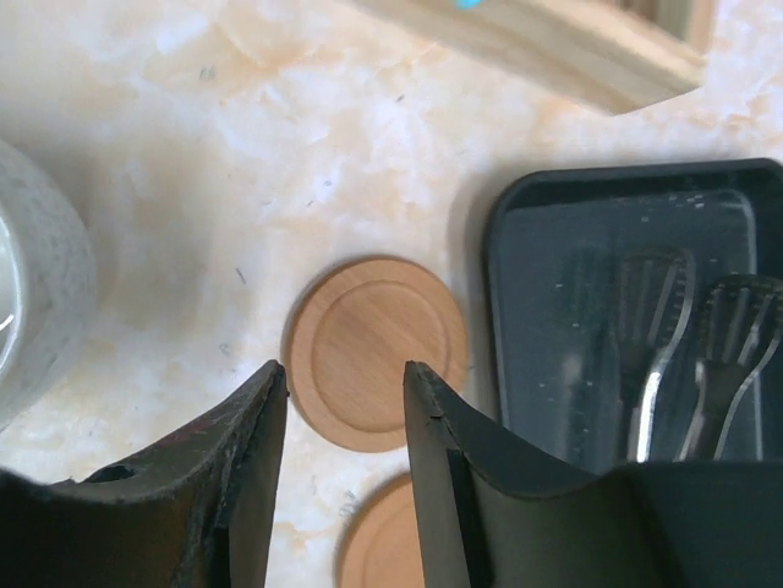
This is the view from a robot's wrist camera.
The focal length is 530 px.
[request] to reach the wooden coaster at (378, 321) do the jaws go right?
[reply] yes
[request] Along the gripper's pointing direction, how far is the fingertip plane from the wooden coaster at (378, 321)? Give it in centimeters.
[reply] About 6.9 cm, forward only.
